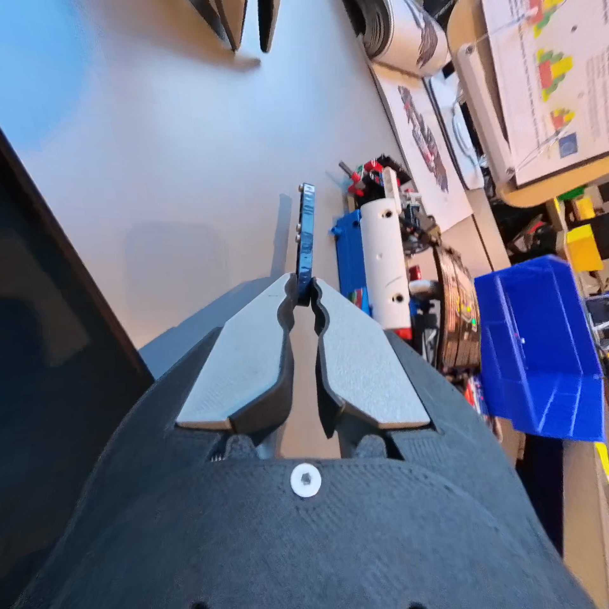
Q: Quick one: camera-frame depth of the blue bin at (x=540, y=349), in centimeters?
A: 50.6 centimeters.
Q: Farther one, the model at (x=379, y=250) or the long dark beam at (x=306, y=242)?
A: The model.
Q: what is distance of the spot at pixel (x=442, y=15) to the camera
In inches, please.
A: 18.0 inches.
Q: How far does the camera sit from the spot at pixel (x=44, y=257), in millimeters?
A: 101 millimeters.
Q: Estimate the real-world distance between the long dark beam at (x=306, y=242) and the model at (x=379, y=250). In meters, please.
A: 0.060 meters.
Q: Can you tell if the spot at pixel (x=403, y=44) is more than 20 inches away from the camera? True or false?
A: False.
